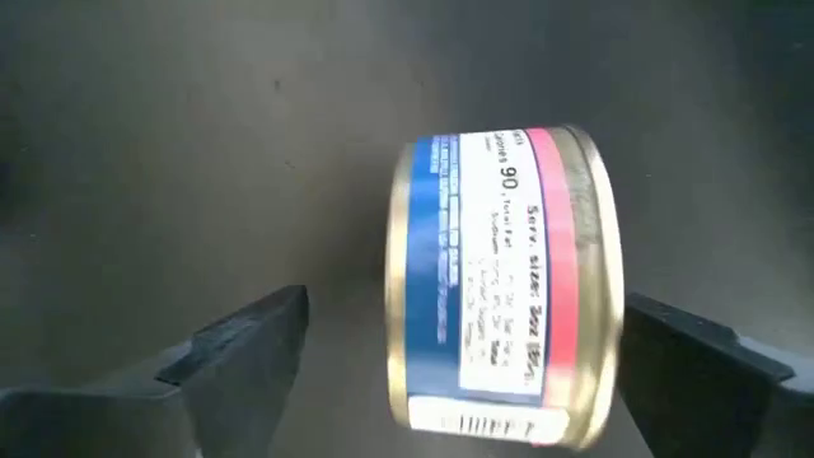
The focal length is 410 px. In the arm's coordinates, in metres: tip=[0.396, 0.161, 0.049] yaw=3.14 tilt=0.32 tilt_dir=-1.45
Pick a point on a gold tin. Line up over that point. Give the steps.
Gold tin: at (510, 286)
Spot straight below the gripper: (453, 299)
Error right in the picture ≈ 0.010 m
Error up in the picture ≈ 0.009 m
Picture right, in the arm's axes = (cos(yaw), sin(yaw)) = (cos(3.14), sin(3.14)) = (-1.000, 0.002)
Picture up, in the arm's axes = (-sin(yaw), cos(yaw)) = (-0.002, -1.000)
Move = error right * picture right + error up * picture up = 0.010 * (-1.000, 0.002) + 0.009 * (-0.002, -1.000) = (-0.010, -0.009) m
Target = tip + move = (0.396, 0.161) + (-0.010, -0.009) = (0.386, 0.152) m
Length of the move = sqrt((-0.010)^2 + (-0.009)^2) = 0.013 m
Already lined up (within 0.02 m)? 0.013 < 0.02, so yes
